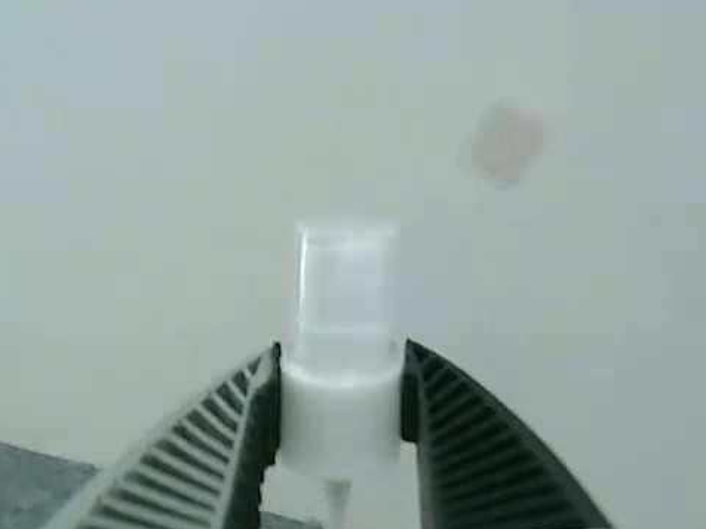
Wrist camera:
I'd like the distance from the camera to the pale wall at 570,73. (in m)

0.55 metres

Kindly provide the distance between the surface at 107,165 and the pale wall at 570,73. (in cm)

38 centimetres

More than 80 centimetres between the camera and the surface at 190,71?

Nope

